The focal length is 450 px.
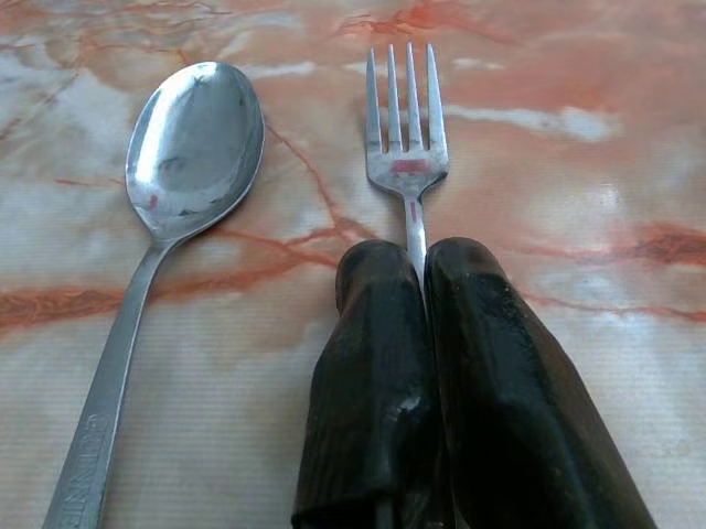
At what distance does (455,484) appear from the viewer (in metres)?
0.075

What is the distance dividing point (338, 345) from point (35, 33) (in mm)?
222

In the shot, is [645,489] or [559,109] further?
[559,109]

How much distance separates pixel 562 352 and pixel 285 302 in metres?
0.060

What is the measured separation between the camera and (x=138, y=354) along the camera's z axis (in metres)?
0.101

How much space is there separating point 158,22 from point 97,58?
1.30 inches

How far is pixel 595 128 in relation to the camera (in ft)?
0.432

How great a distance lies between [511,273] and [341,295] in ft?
0.134

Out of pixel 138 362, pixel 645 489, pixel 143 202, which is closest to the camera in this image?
pixel 645 489

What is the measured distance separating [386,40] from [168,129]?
90 mm

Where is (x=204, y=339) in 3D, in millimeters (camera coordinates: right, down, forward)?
(-33, 18, 102)

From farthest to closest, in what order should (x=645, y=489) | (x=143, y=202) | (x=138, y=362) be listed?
(x=143, y=202), (x=138, y=362), (x=645, y=489)

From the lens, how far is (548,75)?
14.9 cm

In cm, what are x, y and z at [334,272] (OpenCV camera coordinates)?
(-0.4, 0.3, 10.9)

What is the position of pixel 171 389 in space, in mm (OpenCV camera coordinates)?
(-38, 28, 95)

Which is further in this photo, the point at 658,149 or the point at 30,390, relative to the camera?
the point at 658,149

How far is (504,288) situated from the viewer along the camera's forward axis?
0.283 ft

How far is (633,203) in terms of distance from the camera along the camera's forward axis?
11.5 cm

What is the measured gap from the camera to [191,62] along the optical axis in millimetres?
175

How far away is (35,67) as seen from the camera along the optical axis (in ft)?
0.606

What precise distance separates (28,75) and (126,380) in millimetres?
157

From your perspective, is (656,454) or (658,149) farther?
(658,149)

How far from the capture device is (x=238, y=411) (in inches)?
3.60
